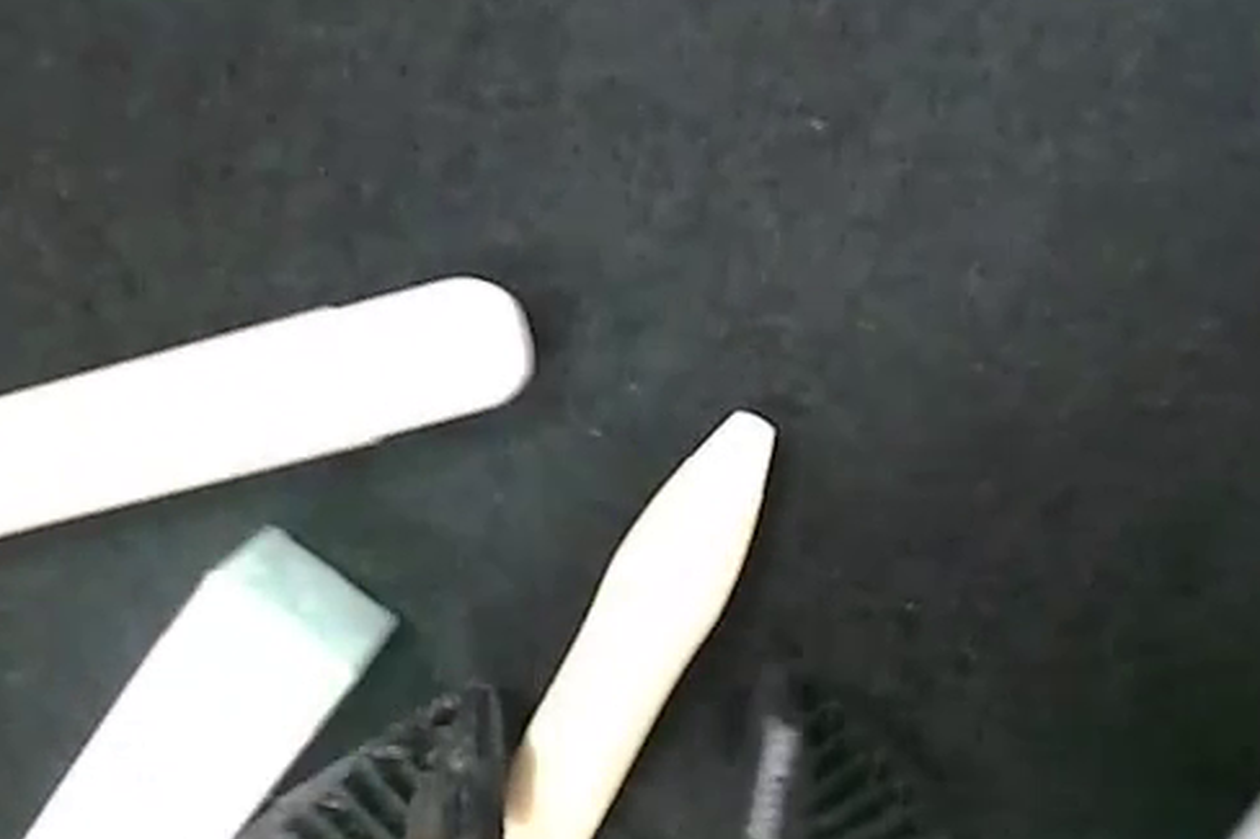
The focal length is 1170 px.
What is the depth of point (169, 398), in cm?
11.7
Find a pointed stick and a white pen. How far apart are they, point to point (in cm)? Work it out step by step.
Pointed stick: pixel (646, 595), depth ≈ 11.9 cm
White pen: pixel (161, 434), depth ≈ 11.8 cm
Difference across the image ≈ 5.1 cm
Depth difference = 11.9 - 11.8 = 0.1 cm
Total distance = sqrt(difference across the image^2 + depth difference^2) = sqrt(5.1^2 + 0.1^2) = 5.1 cm
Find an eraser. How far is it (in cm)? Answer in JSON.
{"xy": [161, 775], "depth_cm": 12.6}
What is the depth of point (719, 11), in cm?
10.0
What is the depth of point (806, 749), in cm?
11.3
